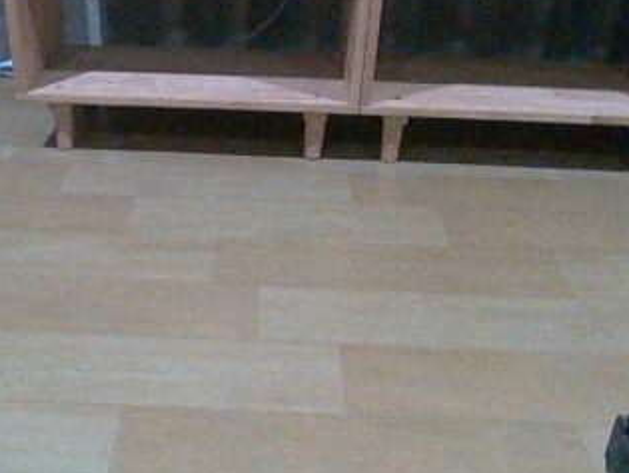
From the viewpoint of this photo, pixel (204, 378) is 89.4 centimeters away.
From the camera's viewpoint, the closer of pixel (386, 120) and pixel (438, 352) is pixel (438, 352).
From the lens, pixel (196, 262) is about 110.7 centimeters away.
Relative to the camera, pixel (336, 428) sits at a depth of 84.7 centimeters.
Measured in 3D, the distance from pixel (386, 120) to pixel (196, 262) is 52.5 centimeters.
